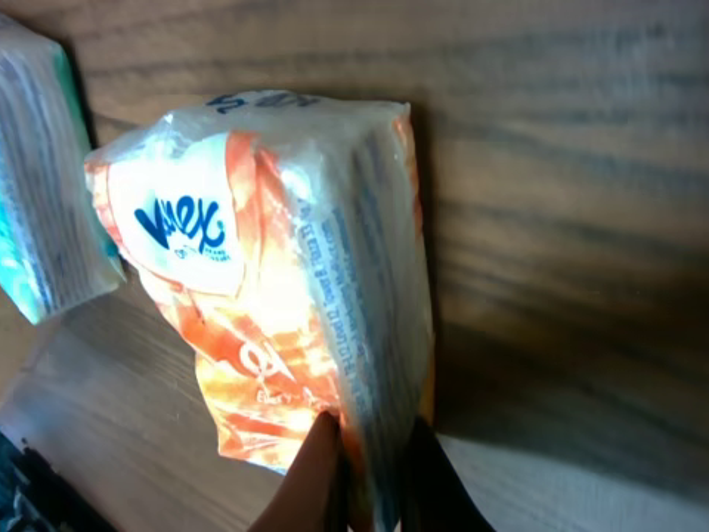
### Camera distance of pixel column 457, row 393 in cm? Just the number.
9.1

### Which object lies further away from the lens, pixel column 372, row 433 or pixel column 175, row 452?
pixel column 175, row 452

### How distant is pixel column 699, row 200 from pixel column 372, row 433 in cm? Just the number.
5.5

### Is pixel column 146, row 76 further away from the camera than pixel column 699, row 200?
Yes.

